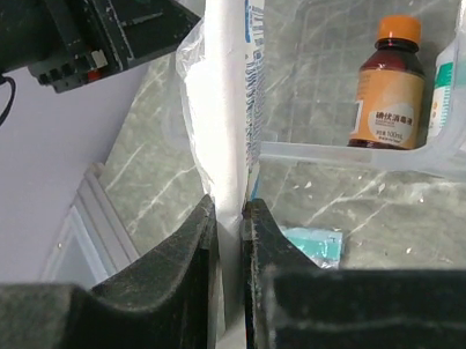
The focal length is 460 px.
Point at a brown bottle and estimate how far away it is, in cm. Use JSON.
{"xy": [392, 75], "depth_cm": 29.5}
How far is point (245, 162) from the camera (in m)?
0.122
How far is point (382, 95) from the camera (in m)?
0.296
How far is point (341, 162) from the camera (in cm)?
21.7
